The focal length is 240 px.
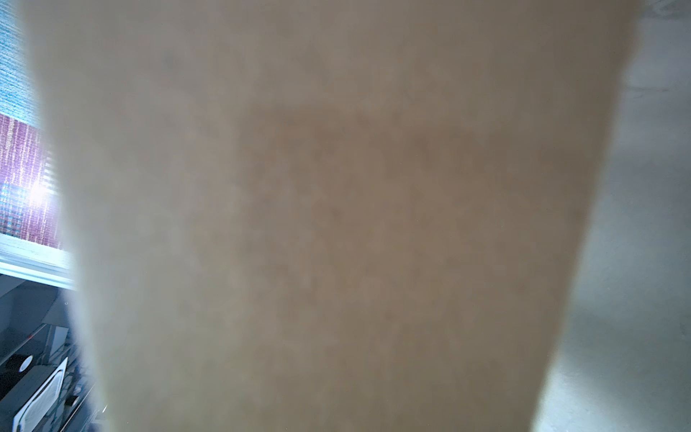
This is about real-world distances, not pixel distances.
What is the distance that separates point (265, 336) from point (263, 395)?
1.5cm

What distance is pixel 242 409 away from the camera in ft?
0.189

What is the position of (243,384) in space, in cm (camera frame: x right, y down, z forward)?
(-2.3, 3.7, 5.6)

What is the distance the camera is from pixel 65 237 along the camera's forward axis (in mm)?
46

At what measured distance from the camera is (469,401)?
2.76 inches

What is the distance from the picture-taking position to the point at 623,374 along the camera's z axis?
167 millimetres

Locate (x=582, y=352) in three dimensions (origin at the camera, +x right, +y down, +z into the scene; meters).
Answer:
(0.187, 0.101, 0.188)

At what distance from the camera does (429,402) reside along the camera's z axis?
6.4cm

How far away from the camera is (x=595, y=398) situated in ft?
0.573

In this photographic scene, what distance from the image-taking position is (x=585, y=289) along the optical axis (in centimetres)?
20.0

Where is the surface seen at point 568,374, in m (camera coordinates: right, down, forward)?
(0.178, 0.119, 0.191)

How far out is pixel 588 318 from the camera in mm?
192

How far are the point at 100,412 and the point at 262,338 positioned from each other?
0.119 ft

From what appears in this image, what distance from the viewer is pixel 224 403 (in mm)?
56
